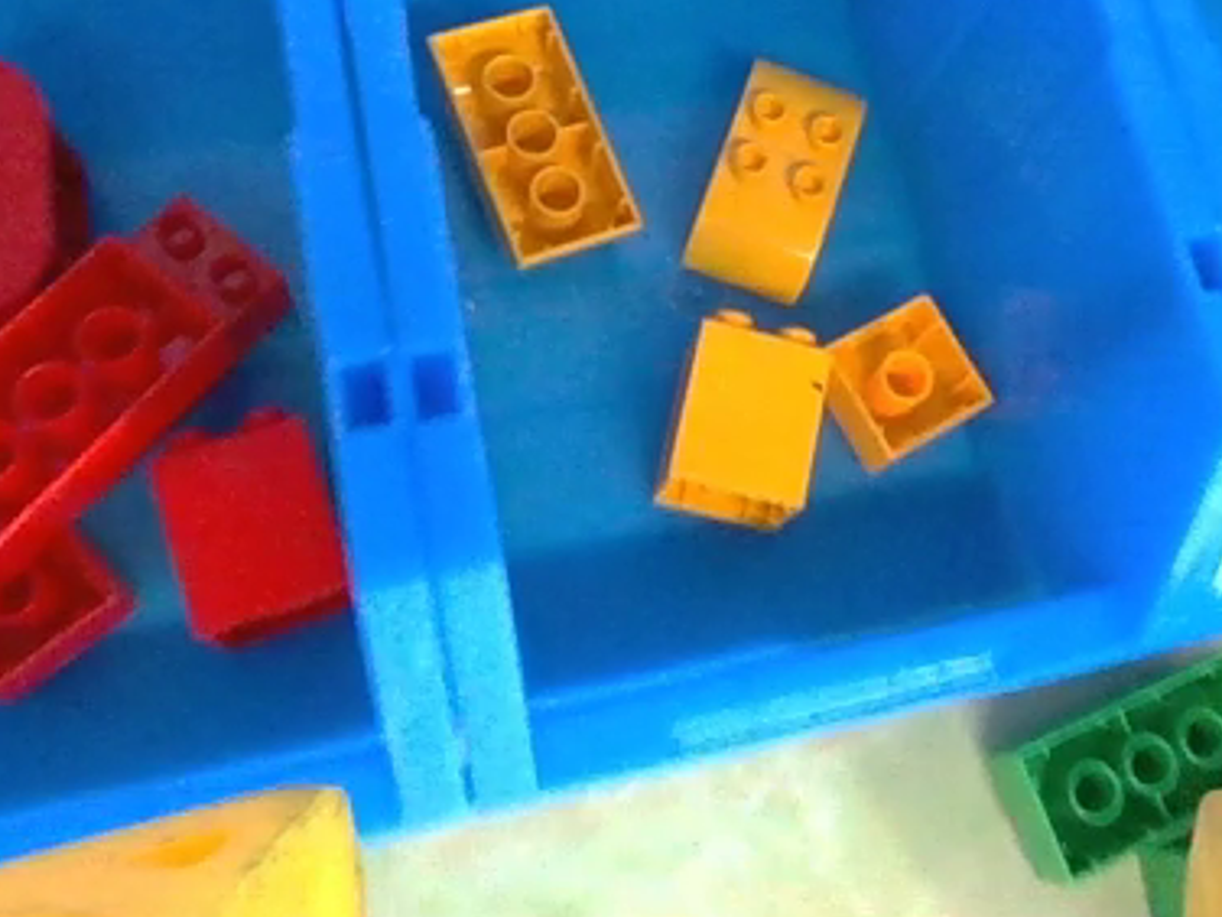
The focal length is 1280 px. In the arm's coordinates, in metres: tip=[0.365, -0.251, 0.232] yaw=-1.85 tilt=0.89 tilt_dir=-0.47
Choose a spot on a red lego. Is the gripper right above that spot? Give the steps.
Red lego: pixel (255, 544)
Where the gripper would land: (558, 823)
Gap right in the picture ≈ -0.068 m
Gap up in the picture ≈ 0.052 m
Picture right, in the arm's axes = (cos(yaw), sin(yaw)) = (cos(-1.85), sin(-1.85)) = (-0.276, -0.961)
Picture up, in the arm's axes = (-sin(yaw), cos(yaw)) = (0.961, -0.276)
Move = gap right × picture right + gap up × picture up = -0.068 × (-0.276, -0.961) + 0.052 × (0.961, -0.276) = (0.069, 0.051) m
New position = tip + move = (0.365, -0.251) + (0.069, 0.051) = (0.434, -0.200) m
Distance to move = √(0.069² + 0.051²) = 0.086 m
Lined up (within 0.02 m)? 0.086 ≥ 0.02, so no
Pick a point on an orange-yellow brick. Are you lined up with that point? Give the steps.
Orange-yellow brick: pixel (905, 382)
Where the gripper would land: (558, 823)
Gap right in the picture ≈ 0.078 m
Gap up in the picture ≈ 0.107 m
Picture right, in the arm's axes = (cos(yaw), sin(yaw)) = (cos(-1.85), sin(-1.85)) = (-0.276, -0.961)
Picture up, in the arm's axes = (-sin(yaw), cos(yaw)) = (0.961, -0.276)
Move = gap right × picture right + gap up × picture up = 0.078 × (-0.276, -0.961) + 0.107 × (0.961, -0.276) = (0.081, -0.104) m
New position = tip + move = (0.365, -0.251) + (0.081, -0.104) = (0.446, -0.355) m
Distance to move = √(0.081² + (-0.104)²) = 0.132 m
Lined up (within 0.02 m)? 0.132 ≥ 0.02, so no
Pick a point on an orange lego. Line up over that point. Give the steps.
Orange lego: pixel (550, 177)
Where the gripper would land: (558, 823)
Gap right in the picture ≈ -0.015 m
Gap up in the picture ≈ 0.146 m
Picture right, in the arm's axes = (cos(yaw), sin(yaw)) = (cos(-1.85), sin(-1.85)) = (-0.276, -0.961)
Picture up, in the arm's axes = (-sin(yaw), cos(yaw)) = (0.961, -0.276)
Move = gap right × picture right + gap up × picture up = -0.015 × (-0.276, -0.961) + 0.146 × (0.961, -0.276) = (0.144, -0.026) m
New position = tip + move = (0.365, -0.251) + (0.144, -0.026) = (0.509, -0.277) m
Distance to move = √(0.144² + (-0.026)²) = 0.146 m
Lined up already (within 0.02 m)? 0.146 ≥ 0.02, so no
